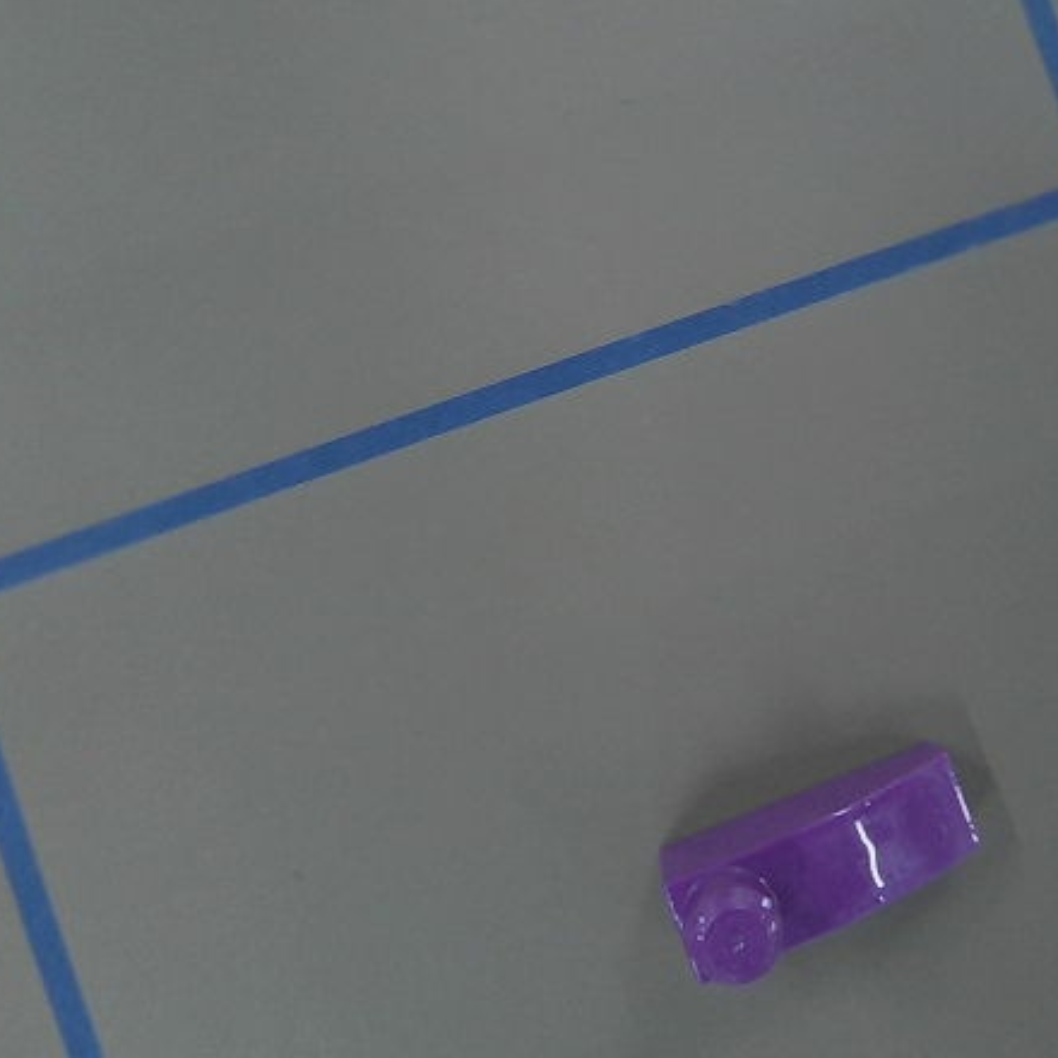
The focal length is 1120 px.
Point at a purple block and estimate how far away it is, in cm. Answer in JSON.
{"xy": [806, 864], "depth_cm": 30.2}
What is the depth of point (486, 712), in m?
0.34
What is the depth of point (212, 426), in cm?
34.6
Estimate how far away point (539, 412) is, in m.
0.35
